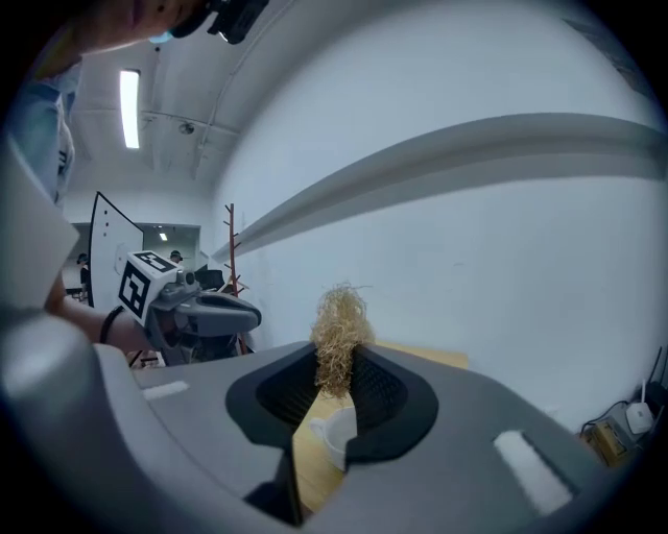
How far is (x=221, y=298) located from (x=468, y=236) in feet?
2.221

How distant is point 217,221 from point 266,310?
1811 mm

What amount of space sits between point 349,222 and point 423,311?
1.675 ft

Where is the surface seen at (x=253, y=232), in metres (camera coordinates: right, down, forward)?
(-0.771, -0.310, 1.350)

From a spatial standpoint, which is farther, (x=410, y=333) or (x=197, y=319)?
(x=410, y=333)

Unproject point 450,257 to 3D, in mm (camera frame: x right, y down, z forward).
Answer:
(403, -29, 484)

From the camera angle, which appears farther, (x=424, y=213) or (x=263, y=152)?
(x=263, y=152)

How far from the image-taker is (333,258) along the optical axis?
819 mm

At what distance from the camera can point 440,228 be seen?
49.8cm

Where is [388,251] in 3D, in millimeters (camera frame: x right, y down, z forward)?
(218, -55, 631)

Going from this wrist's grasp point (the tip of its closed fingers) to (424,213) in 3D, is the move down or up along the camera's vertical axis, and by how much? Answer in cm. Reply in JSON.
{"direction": "up", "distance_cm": 24.9}

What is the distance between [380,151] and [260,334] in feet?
5.968

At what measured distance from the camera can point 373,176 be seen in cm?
63.9

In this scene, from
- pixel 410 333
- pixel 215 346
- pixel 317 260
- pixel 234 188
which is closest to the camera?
pixel 215 346

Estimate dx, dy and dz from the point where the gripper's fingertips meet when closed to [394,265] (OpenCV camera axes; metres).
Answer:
(0.244, -0.052, 0.514)

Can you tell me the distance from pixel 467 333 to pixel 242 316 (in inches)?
26.49

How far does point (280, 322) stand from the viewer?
1211 mm

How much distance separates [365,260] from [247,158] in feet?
5.076

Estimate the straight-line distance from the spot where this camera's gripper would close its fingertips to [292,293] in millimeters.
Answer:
1018

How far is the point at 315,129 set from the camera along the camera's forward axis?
65.9 centimetres

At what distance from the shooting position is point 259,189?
1.048 m

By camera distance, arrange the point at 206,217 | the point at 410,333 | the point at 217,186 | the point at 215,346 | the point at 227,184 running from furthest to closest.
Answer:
the point at 206,217 → the point at 217,186 → the point at 227,184 → the point at 410,333 → the point at 215,346

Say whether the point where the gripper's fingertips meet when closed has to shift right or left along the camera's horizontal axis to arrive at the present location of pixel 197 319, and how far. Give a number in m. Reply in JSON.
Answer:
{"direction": "left", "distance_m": 0.139}

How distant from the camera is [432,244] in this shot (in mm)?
520

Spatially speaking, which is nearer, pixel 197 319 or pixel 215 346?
pixel 197 319

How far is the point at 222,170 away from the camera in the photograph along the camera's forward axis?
2.044 meters

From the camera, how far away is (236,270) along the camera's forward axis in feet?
6.164
